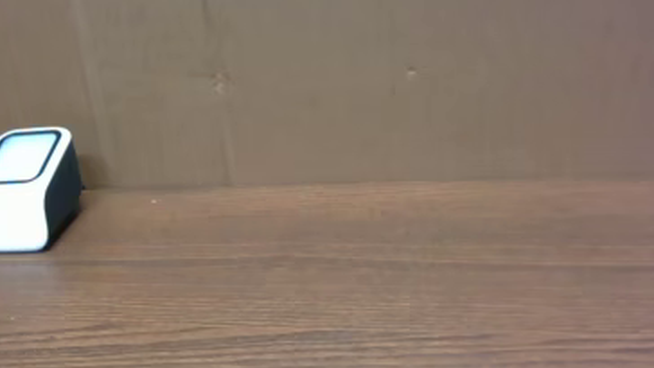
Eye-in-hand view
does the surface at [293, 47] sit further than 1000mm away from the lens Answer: no
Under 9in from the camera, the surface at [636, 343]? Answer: no
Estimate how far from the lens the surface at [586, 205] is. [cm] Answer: 56.7cm
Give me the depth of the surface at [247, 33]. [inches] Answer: 23.0in
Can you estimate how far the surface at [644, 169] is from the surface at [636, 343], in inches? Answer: 10.9in
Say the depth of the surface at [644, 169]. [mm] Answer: 617mm
